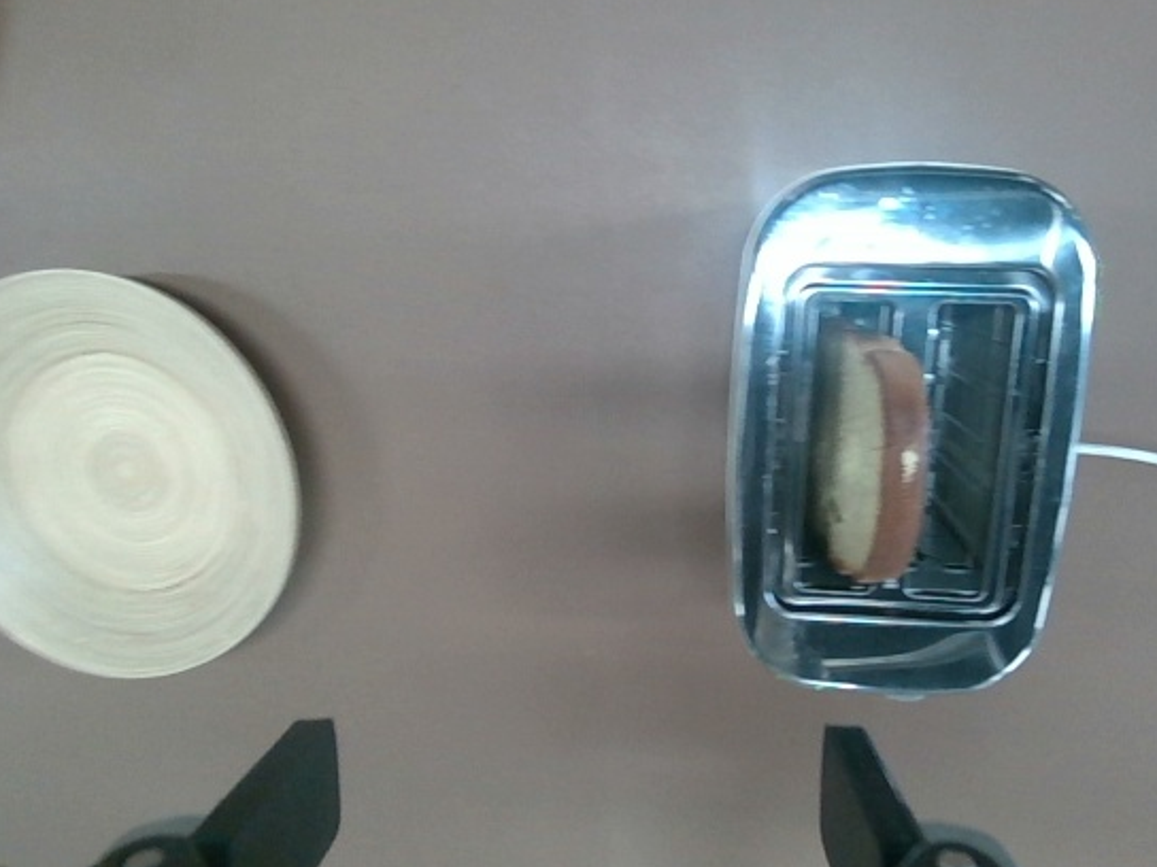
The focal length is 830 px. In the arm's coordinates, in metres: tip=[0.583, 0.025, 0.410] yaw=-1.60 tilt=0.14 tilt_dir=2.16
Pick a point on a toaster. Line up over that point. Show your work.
Toaster: pixel (977, 443)
Spot straight below the gripper: (692, 412)
Gap right in the image ≈ 0.149 m
Gap up in the image ≈ 0.008 m, ignoring height (the point only appears below the landing spot because of the viewpoint)
Image right, in the arm's axes = (cos(yaw), sin(yaw)) = (cos(-1.60), sin(-1.60)) = (-0.029, -1.000)
Image up, in the arm's axes = (-sin(yaw), cos(yaw)) = (1.000, -0.029)
Move = gap right · image right + gap up · image up = 0.149 · (-0.029, -1.000) + 0.008 · (1.000, -0.029) = (0.004, -0.149) m
New position = tip + move = (0.583, 0.025) + (0.004, -0.149) = (0.587, -0.124) m
Distance to move = √(0.004² + (-0.149)²) = 0.149 m
Already lined up (within 0.02 m)? 0.149 ≥ 0.02, so no
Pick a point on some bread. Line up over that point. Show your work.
Bread: pixel (873, 453)
Spot straight below the gripper: (692, 412)
Gap right in the image ≈ 0.085 m
Gap up in the image ≈ 0.019 m, ignoring height (the point only appears below the landing spot because of the viewpoint)
Image right, in the arm's axes = (cos(yaw), sin(yaw)) = (cos(-1.60), sin(-1.60)) = (-0.029, -1.000)
Image up, in the arm's axes = (-sin(yaw), cos(yaw)) = (1.000, -0.029)
Move = gap right · image right + gap up · image up = 0.085 · (-0.029, -1.000) + 0.019 · (1.000, -0.029) = (0.017, -0.086) m
New position = tip + move = (0.583, 0.025) + (0.017, -0.086) = (0.600, -0.061) m
Distance to move = √(0.017² + (-0.086)²) = 0.088 m
Already lined up (within 0.02 m)? 0.088 ≥ 0.02, so no
